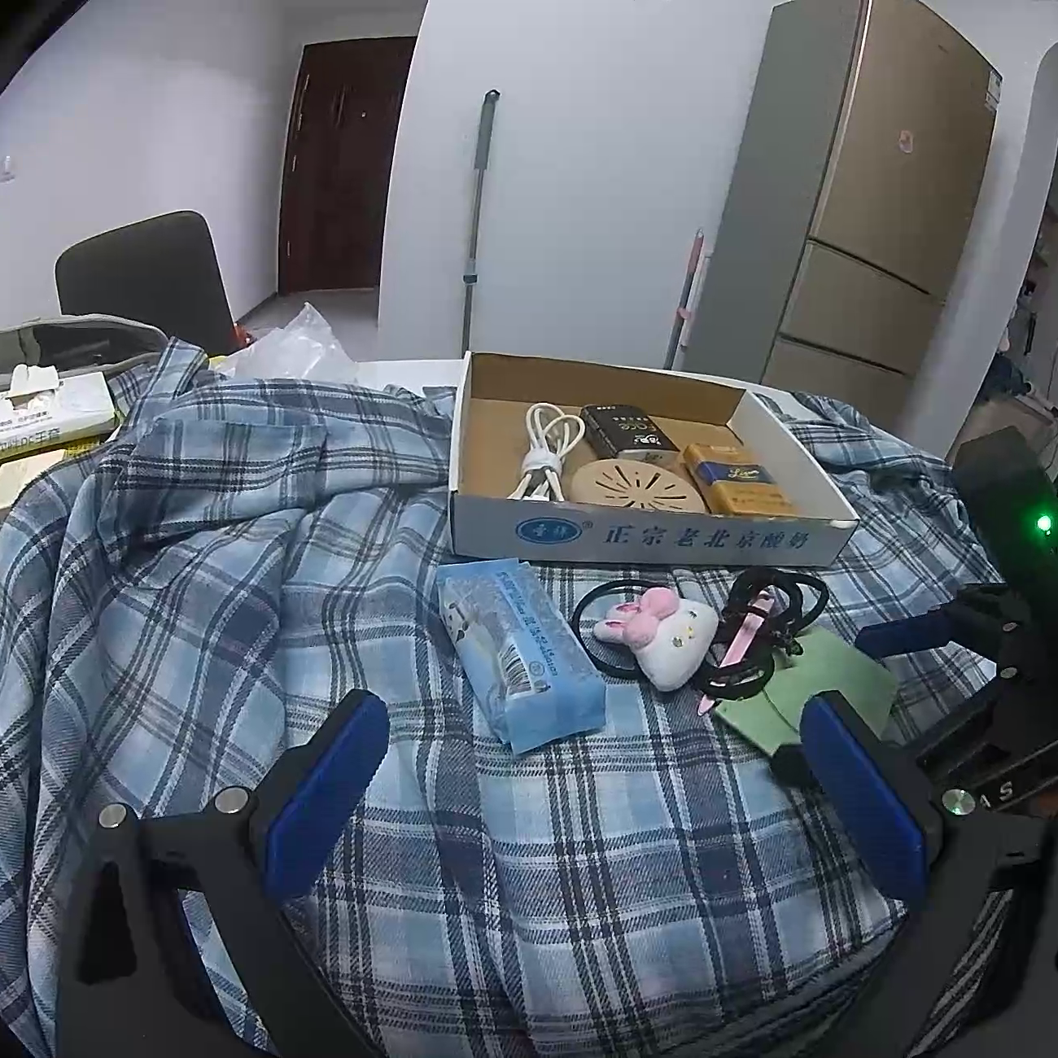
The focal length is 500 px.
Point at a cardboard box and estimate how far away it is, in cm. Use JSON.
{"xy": [692, 409], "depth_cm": 40.8}
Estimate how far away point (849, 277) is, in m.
0.928
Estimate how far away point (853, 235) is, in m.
0.856
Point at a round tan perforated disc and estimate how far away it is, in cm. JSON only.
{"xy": [611, 483], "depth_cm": 29.0}
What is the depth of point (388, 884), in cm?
12.1
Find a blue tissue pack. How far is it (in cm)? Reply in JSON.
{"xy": [539, 688], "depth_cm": 16.8}
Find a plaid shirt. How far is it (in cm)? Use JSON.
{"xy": [625, 887], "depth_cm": 13.7}
